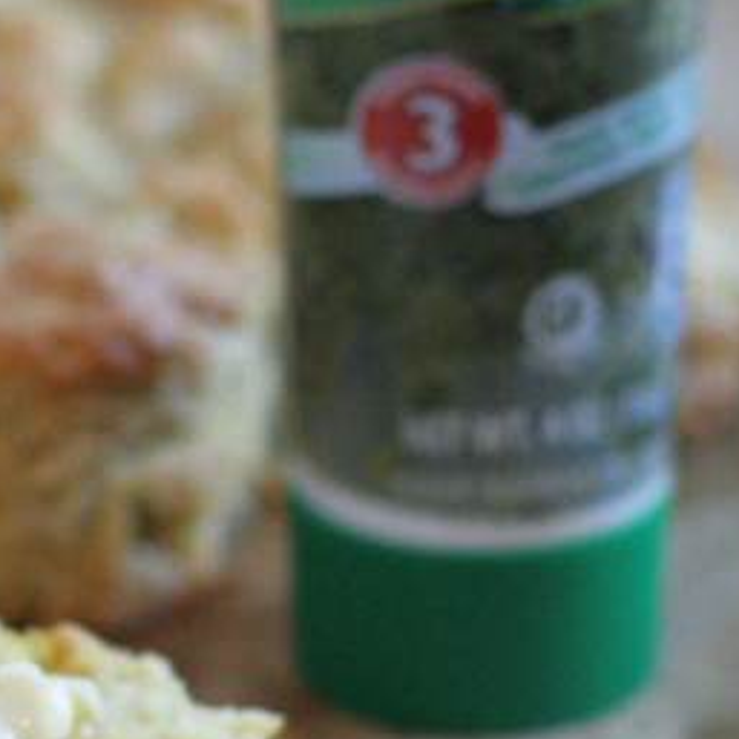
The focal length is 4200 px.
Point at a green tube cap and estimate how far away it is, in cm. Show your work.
Pixel: (475, 625)
Endpoints: (294, 622), (659, 625)
Apparent size = sqrt((659 - 294)^2 + (625 - 622)^2) = 365 px
Real size: about 3.4 cm
Distance = focal length * real size / apparent size = 4200 * 3.4 / 365 = 39.1 cm
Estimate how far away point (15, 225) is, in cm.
42.3
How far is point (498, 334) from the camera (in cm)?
37.9
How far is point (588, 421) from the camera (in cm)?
38.6
